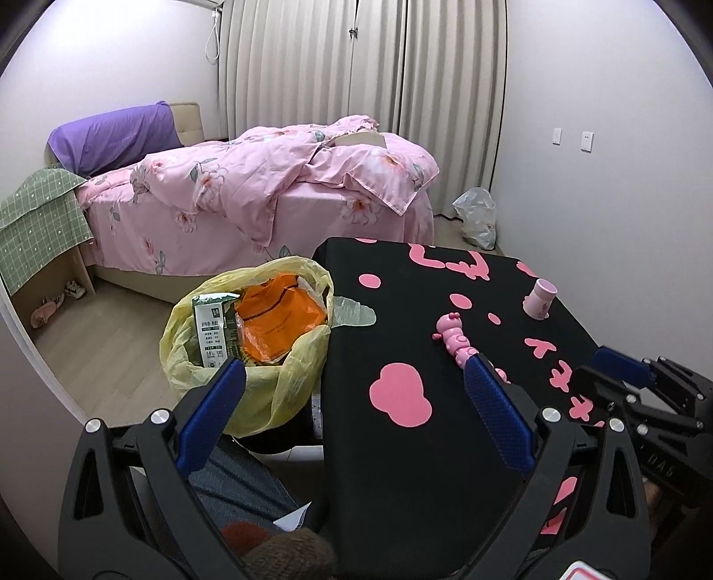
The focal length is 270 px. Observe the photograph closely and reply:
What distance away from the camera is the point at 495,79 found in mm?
1622

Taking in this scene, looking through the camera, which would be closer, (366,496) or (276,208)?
(366,496)

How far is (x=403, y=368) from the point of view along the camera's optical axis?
1.052 feet

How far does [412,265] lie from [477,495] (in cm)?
44.0

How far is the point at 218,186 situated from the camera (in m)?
0.624

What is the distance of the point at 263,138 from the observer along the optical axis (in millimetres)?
754

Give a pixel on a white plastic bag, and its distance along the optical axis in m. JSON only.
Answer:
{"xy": [478, 218], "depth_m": 1.773}

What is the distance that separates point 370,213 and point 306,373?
479mm

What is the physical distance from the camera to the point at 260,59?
1.855 metres

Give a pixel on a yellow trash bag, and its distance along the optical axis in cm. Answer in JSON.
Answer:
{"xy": [249, 357], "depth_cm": 36.2}

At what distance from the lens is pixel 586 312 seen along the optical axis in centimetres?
76.5

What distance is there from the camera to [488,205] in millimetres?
1829

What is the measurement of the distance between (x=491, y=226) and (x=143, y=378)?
90.04 inches

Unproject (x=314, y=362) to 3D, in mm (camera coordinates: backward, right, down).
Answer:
(-329, -48, 96)

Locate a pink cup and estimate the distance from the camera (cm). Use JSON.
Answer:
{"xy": [542, 299], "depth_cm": 43.1}

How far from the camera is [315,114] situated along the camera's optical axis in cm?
215.3

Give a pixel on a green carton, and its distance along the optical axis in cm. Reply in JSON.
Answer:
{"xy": [210, 330], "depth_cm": 35.1}

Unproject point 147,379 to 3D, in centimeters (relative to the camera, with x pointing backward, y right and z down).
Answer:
(-78.7, -79.4, 36.4)

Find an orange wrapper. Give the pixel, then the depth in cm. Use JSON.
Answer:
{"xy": [279, 321], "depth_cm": 39.7}

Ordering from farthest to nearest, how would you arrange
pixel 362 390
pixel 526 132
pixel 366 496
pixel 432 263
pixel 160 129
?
1. pixel 160 129
2. pixel 526 132
3. pixel 432 263
4. pixel 362 390
5. pixel 366 496

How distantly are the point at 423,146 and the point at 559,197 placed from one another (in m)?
1.396

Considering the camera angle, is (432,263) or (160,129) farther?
(160,129)
